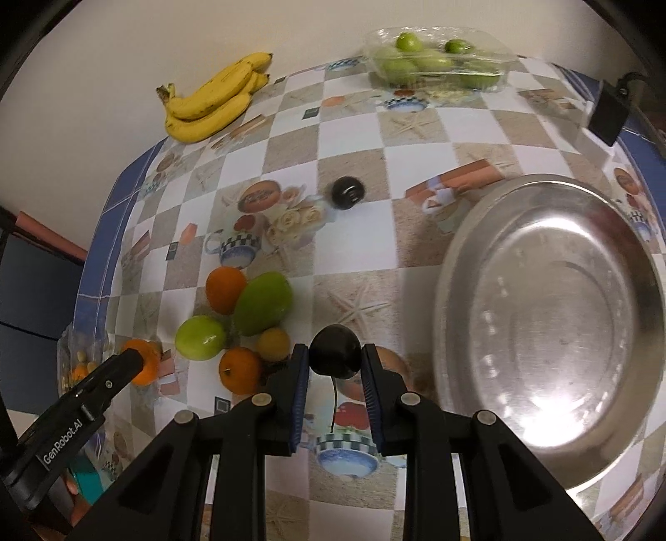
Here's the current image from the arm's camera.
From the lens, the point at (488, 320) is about 15 cm away.
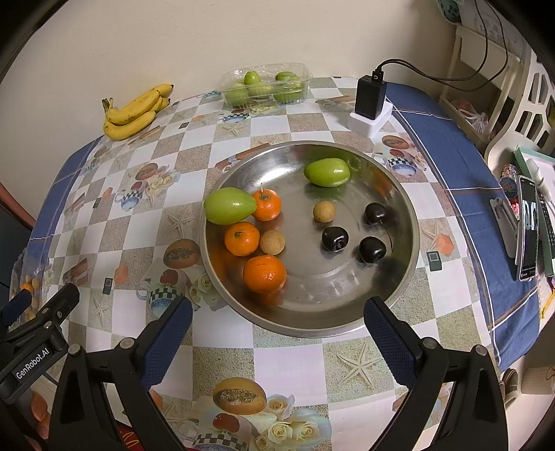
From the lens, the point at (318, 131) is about 32 cm away.
